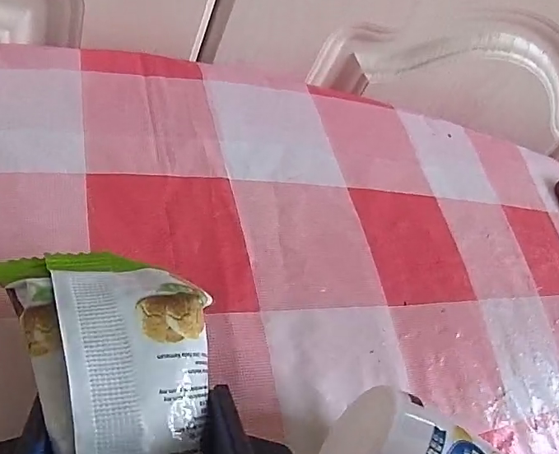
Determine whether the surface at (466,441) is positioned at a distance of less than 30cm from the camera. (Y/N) Y
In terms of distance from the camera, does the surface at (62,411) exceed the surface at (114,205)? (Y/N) N
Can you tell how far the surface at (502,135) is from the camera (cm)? 35.5cm
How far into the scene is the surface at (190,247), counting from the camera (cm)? 17.2cm
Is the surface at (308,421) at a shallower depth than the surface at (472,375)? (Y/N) Y
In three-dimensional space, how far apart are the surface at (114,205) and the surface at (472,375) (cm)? 15.8cm
